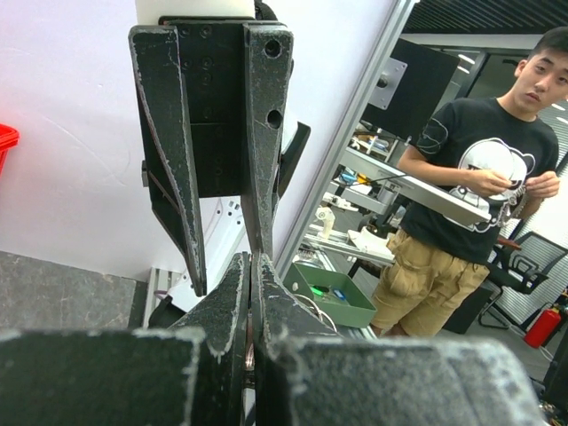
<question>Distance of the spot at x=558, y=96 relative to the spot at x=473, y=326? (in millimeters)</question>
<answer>2683 millimeters</answer>
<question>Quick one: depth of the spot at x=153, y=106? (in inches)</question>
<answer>6.8 inches</answer>
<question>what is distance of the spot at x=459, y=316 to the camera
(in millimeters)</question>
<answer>3204 millimeters</answer>
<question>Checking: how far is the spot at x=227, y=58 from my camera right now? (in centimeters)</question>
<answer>19.1 centimeters</answer>
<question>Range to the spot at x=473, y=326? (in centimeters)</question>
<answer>343.7 centimeters</answer>
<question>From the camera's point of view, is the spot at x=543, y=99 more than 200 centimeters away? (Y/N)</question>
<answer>N</answer>
